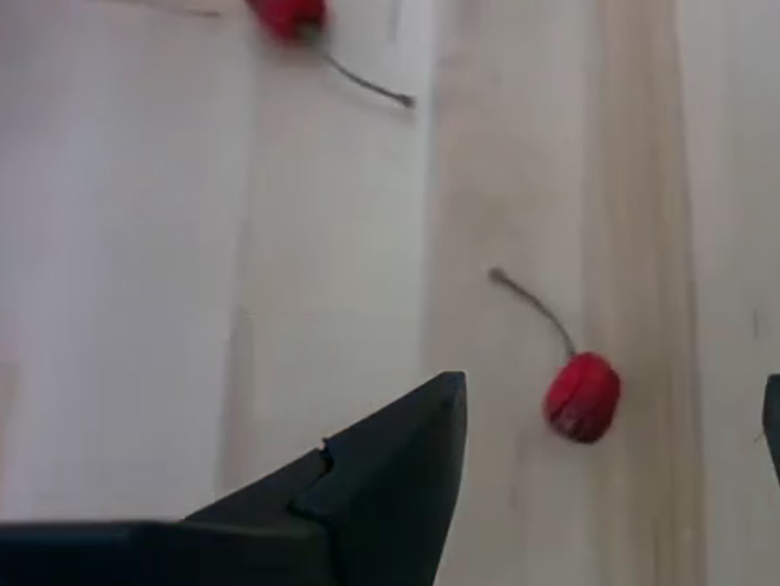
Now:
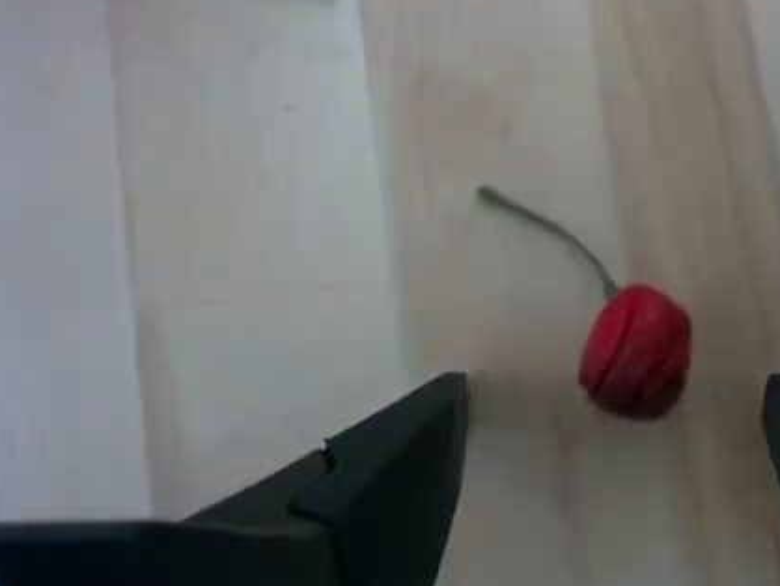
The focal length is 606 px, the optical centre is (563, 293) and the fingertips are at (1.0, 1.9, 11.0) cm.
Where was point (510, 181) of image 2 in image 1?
[512, 267]
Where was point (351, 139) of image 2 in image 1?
[408, 220]
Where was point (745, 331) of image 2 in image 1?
[656, 394]
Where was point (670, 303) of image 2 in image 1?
[610, 368]
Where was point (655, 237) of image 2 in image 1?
[606, 322]
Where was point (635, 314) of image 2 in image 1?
[586, 373]
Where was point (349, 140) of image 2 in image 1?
[406, 221]
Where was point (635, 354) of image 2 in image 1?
[582, 400]
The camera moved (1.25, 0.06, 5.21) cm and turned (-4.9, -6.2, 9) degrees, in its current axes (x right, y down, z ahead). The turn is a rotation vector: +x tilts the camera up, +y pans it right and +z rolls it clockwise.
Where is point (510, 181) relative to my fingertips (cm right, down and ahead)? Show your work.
In image 1: (512, 267)
Lens distortion: small
Without the rotation = (512, 267) rotated by (4.9, 6.2, -9) degrees = (570, 218)
Disparity in x = 570 - 510 = 60 px
Pixels from centre = 570 - 563 = 7 px
Depth = (focal length * move right - pixels from centre * move ahead) / disparity = (606 * 1.25 - 7 * 5.21) / 60 = (757.5 - 36.47) / 60 = 721.03 / 60 = 12.0 cm
Right of the camera = (x - centre x) * depth / focal length = (510 - 563) * 12.0 / 606 = -1.0 cm
Down from the camera = (y - centre y) * depth / focal length = (181 - 293) * 12.0 / 606 = -2.2 cm
Offset = (right, down, depth) - fingertips = (-1.0, -2.2, 12.0) - (1.0, 1.9, 11.0) = (-2.0, -4.1, 1.0) cm
If I closed now, would that point be between the fingertips? no
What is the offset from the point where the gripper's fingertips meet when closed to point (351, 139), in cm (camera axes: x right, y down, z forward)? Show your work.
In image 1: (408, 220)
Lens distortion: small
Without the rotation = (408, 220) rotated by (4.9, 6.2, -9) degrees = (461, 189)
Disparity in x = 461 - 351 = 110 px
Pixels from centre = 461 - 563 = -102 px
Depth = (focal length * move right - pixels from centre * move ahead) / disparity = (606 * 1.25 - (-102) * 5.21) / 110 = (757.5 - (-531.42)) / 110 = 1288.92 / 110 = 11.7 cm
Right of the camera = (x - centre x) * depth / focal length = (351 - 563) * 11.7 / 606 = -4.1 cm
Down from the camera = (y - centre y) * depth / focal length = (139 - 293) * 11.7 / 606 = -3.0 cm
Offset = (right, down, depth) - fingertips = (-4.1, -3.0, 11.7) - (1.0, 1.9, 11.0) = (-5.1, -4.9, 0.7) cm
If I closed now, would that point be between the fingertips? no
